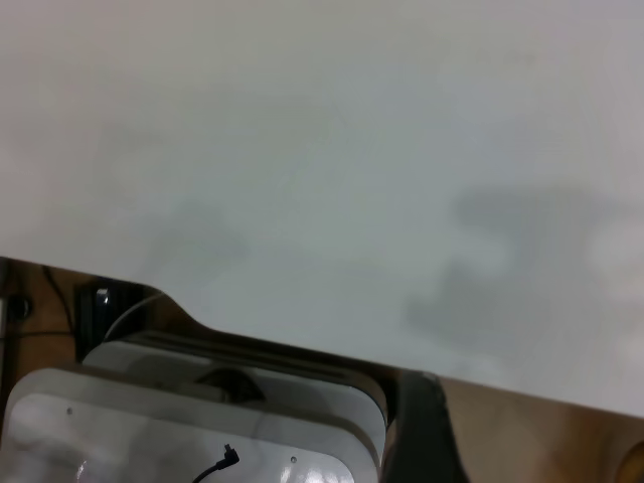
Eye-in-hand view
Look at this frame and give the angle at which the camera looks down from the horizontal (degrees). 81°.
